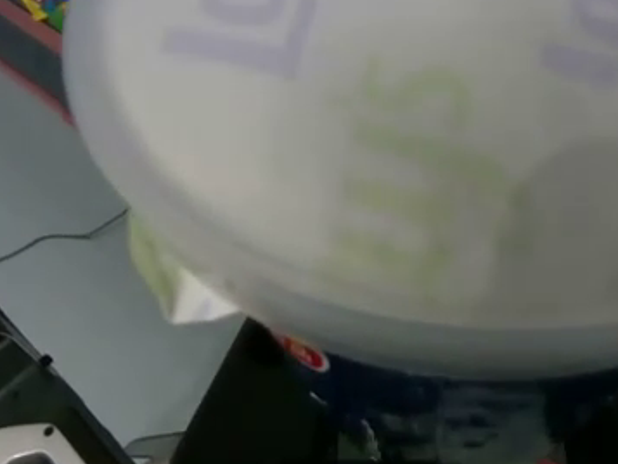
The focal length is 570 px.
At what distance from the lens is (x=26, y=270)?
1.590 m

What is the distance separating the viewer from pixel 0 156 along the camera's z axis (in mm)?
1759

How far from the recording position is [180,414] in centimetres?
130.3

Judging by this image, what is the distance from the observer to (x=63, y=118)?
1.765m

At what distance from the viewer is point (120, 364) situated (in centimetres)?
140.4

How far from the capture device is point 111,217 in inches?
61.74

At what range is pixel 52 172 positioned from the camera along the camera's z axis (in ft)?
5.556

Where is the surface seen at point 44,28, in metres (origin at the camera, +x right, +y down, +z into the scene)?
(-0.511, -0.398, 1.194)

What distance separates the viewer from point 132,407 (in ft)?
4.427

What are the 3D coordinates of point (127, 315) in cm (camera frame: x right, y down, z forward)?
(-42.7, 20.1, 145.0)
